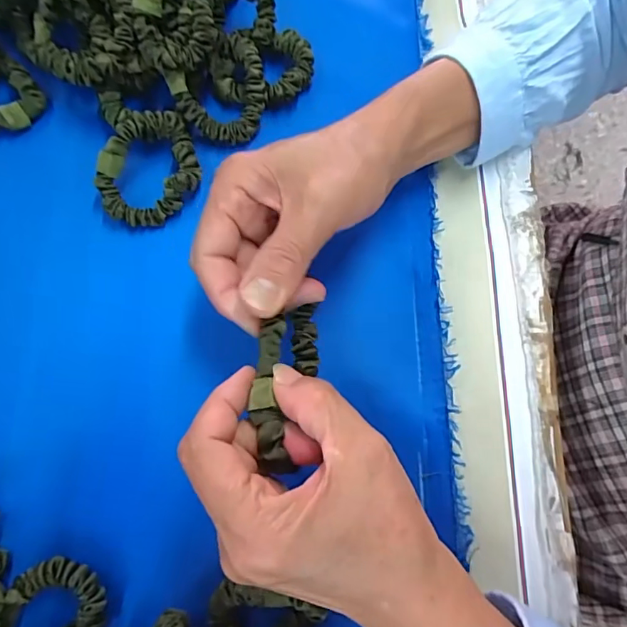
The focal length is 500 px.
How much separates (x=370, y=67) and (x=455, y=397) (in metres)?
0.243

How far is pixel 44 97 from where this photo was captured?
1.096 ft

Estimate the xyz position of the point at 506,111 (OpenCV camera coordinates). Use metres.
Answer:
(0.117, -0.122, 0.299)

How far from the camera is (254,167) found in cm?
23.6

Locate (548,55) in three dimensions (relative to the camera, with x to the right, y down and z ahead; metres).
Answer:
(0.140, -0.153, 0.295)

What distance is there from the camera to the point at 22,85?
32.9cm

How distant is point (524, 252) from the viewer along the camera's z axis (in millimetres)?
320

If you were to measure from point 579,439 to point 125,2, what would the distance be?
42.1 cm

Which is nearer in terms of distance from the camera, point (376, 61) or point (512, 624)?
point (512, 624)

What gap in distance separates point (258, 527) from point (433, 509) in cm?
13.2

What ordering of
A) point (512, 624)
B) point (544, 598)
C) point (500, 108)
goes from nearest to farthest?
point (512, 624)
point (544, 598)
point (500, 108)

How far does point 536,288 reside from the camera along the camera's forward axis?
315 millimetres

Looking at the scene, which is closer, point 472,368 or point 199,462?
point 199,462

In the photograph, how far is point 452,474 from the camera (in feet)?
0.903

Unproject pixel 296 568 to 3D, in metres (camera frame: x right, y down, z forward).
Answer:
(-0.006, 0.092, 0.179)

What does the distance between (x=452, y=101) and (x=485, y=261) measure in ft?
0.313

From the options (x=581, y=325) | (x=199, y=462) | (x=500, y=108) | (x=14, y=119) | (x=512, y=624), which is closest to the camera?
(x=199, y=462)

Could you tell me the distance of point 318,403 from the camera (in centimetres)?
21.1

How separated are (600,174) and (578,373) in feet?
3.447

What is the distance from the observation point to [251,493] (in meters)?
0.184

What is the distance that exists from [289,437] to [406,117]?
17.2cm

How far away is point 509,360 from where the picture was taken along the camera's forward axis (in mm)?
296
